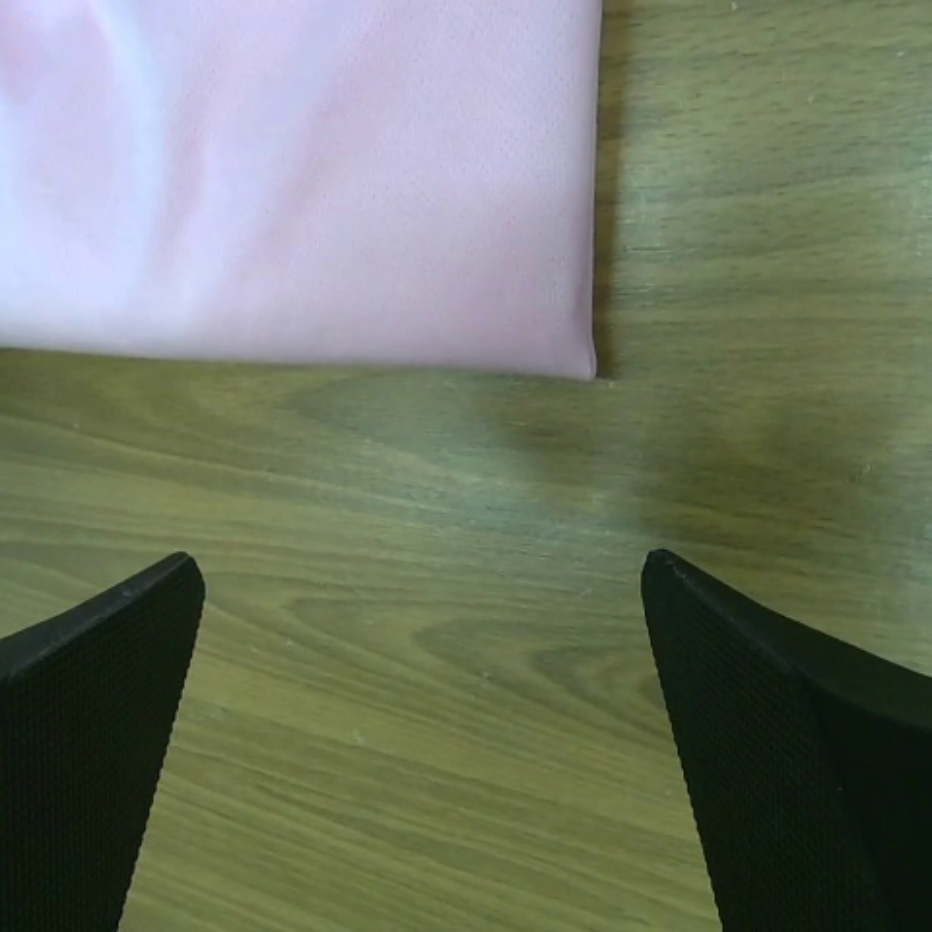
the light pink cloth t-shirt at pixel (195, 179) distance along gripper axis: 0.094 m
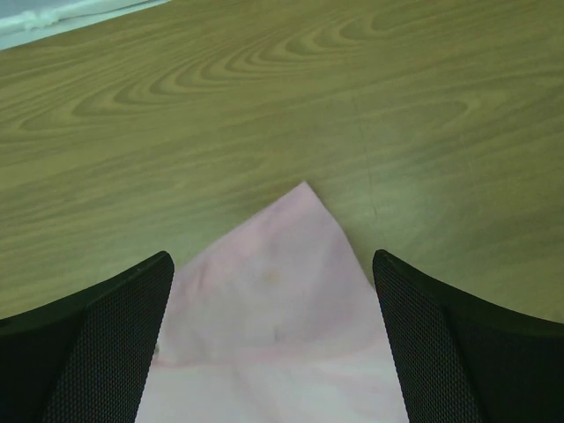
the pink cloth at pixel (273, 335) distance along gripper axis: 0.014 m
